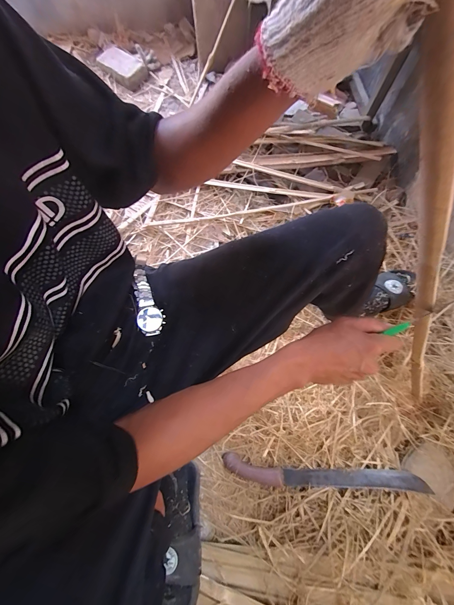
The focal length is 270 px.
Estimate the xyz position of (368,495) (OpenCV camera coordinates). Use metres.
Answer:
(0.292, 0.400, 0.554)

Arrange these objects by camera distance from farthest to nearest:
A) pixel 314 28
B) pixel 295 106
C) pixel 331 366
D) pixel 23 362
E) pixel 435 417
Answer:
1. pixel 295 106
2. pixel 435 417
3. pixel 331 366
4. pixel 23 362
5. pixel 314 28

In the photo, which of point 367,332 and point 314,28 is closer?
point 314,28

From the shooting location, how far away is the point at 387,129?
3.358ft

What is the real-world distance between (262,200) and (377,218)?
0.68 metres

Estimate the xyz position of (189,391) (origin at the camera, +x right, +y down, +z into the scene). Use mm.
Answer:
(-43, 100, 301)

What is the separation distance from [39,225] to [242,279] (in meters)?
0.23

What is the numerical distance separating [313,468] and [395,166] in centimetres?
105.5

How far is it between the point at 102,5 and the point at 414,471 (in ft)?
7.71

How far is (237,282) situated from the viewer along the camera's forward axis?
1.185ft

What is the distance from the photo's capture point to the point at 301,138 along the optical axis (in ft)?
3.27

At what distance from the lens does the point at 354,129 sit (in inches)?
41.65

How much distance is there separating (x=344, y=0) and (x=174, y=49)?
1846mm

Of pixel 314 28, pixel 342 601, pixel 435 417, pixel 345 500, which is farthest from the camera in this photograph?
pixel 435 417

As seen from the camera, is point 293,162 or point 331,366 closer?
point 331,366

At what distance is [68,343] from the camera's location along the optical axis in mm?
335

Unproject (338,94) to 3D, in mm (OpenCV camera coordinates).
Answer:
(486, -907, 1165)

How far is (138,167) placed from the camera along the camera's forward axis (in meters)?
0.28

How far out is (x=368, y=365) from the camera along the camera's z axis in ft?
1.02

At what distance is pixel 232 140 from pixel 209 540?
0.74 meters

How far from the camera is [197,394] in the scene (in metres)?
0.30

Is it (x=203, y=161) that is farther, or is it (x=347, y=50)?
(x=203, y=161)

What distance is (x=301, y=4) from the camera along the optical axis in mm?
137
